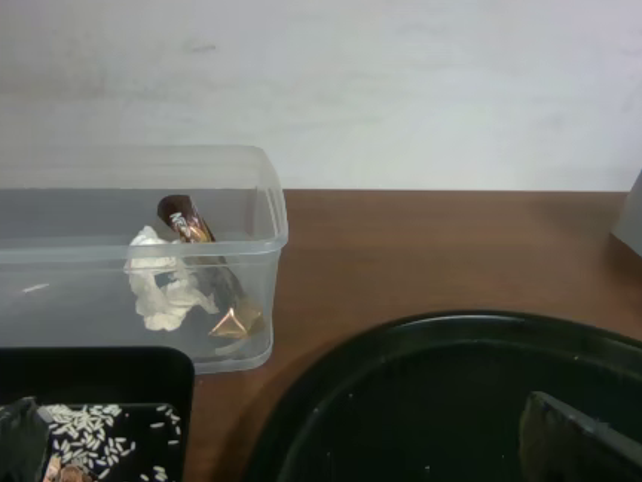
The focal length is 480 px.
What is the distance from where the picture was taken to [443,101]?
1.963 ft

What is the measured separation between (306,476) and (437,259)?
0.285m

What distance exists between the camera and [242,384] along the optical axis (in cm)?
32.3

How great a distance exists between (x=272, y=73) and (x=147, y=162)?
0.581 ft

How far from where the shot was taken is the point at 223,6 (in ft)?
1.668

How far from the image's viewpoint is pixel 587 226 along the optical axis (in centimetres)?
59.2

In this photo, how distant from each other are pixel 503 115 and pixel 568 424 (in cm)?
59.6

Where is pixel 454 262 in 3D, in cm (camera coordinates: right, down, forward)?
(13.2, 2.2, 49.2)

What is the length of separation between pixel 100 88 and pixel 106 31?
0.198ft

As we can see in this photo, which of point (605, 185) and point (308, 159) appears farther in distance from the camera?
point (605, 185)

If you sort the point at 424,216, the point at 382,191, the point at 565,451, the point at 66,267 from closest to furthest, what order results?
1. the point at 565,451
2. the point at 66,267
3. the point at 424,216
4. the point at 382,191

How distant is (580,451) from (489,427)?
25.2cm

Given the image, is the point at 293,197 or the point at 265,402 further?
the point at 293,197

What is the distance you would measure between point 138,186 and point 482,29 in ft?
1.377

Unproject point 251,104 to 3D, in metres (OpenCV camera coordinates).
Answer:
(-0.081, -0.158, 0.562)

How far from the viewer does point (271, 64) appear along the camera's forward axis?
21.43 inches

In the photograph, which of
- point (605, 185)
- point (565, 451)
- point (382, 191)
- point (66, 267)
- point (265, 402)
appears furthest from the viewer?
point (605, 185)

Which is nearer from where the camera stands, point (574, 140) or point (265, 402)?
point (265, 402)

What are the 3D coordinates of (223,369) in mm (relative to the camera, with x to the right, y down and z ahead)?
(-67, 88, 324)

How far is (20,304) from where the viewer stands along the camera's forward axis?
27.2cm

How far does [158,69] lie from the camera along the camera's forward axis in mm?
526

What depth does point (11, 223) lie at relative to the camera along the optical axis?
42.8cm

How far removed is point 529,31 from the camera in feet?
1.888
